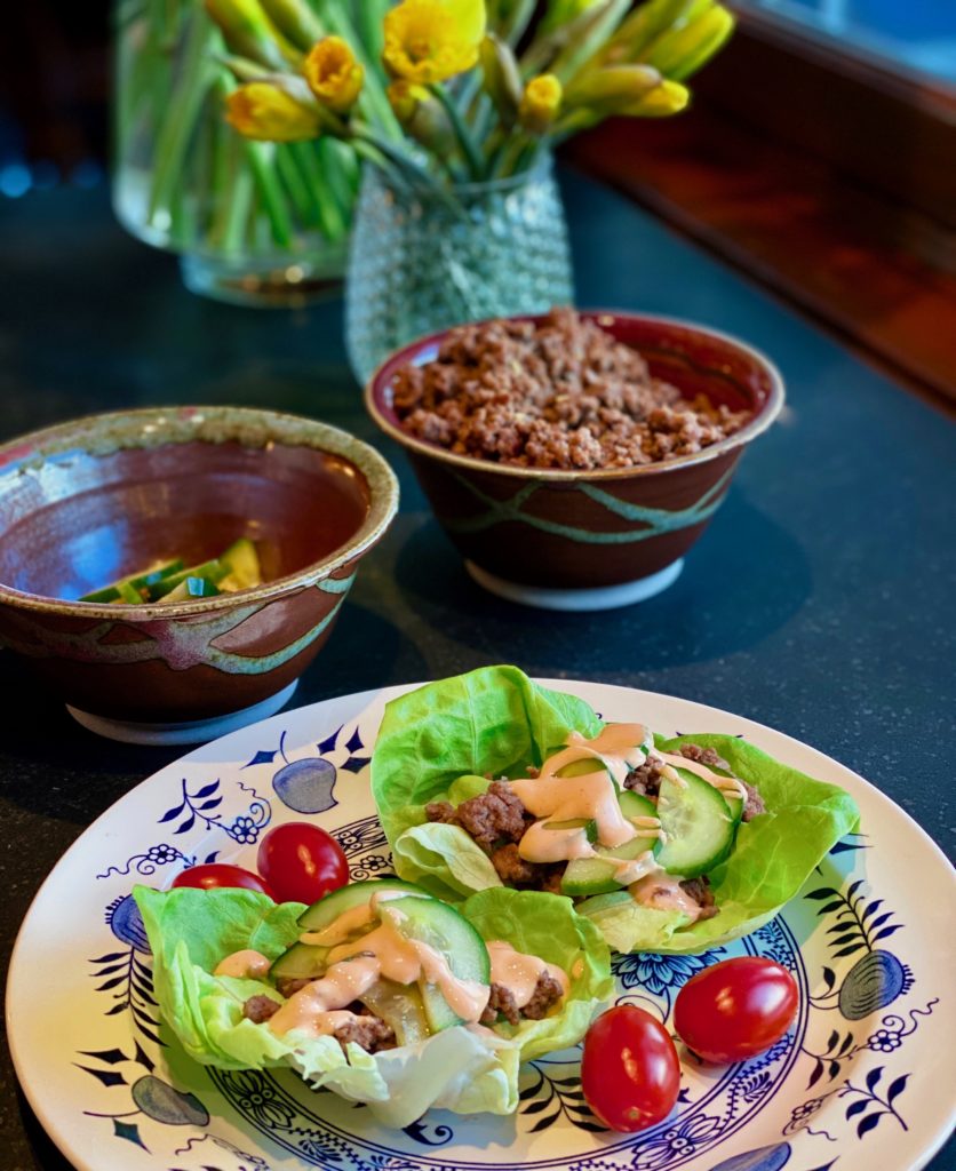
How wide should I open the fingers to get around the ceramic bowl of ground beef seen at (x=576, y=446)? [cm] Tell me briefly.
roughly 13.8 centimetres
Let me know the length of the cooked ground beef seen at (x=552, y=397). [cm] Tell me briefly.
Somewhere around 12.6 centimetres.
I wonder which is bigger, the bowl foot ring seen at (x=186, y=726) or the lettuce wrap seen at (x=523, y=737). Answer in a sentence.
The lettuce wrap is the bigger object.
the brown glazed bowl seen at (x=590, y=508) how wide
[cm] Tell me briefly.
12.6 centimetres or so.
